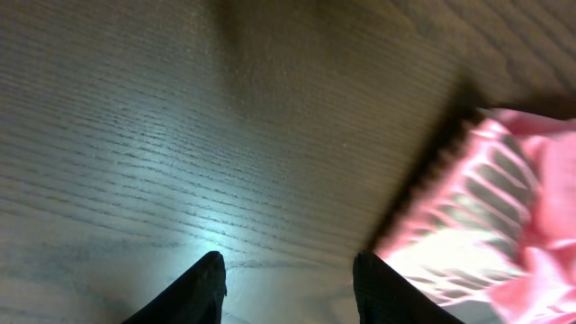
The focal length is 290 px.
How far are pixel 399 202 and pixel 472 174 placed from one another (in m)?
0.06

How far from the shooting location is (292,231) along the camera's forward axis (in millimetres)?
216

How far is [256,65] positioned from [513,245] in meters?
0.23

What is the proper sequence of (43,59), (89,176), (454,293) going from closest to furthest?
(43,59) → (89,176) → (454,293)

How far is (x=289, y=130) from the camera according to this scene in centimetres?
18.8

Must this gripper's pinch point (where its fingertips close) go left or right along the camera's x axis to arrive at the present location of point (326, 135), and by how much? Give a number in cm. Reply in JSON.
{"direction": "right", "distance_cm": 2.4}

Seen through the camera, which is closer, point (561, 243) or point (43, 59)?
point (43, 59)

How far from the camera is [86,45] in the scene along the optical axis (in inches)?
5.82

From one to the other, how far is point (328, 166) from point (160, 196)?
0.11m

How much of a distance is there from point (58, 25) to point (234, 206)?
0.14 meters

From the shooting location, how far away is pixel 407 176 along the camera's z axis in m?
0.22

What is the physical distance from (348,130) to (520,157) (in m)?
0.13

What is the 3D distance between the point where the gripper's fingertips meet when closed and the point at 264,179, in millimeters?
105

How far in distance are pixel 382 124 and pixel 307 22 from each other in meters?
0.08

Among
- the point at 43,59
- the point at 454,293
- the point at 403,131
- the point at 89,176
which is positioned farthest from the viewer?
the point at 454,293

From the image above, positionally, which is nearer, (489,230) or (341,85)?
(341,85)

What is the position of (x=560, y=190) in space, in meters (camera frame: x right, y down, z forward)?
(0.203, 0.021, 0.219)

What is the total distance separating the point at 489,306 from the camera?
302mm

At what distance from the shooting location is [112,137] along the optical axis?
0.17m

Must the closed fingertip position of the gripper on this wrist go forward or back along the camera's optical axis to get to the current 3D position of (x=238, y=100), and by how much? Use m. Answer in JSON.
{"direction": "forward", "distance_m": 0.079}

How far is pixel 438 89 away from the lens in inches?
7.93

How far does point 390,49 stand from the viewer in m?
0.18

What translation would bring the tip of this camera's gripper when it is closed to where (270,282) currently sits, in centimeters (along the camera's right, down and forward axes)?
(-1.6, 6.0, 13.3)

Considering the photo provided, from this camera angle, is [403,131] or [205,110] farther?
[403,131]

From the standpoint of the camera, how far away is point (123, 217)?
0.18 m

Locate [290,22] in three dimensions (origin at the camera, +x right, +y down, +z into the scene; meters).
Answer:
(-0.001, -0.079, 0.165)

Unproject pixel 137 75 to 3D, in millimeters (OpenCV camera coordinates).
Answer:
(-84, -47, 158)
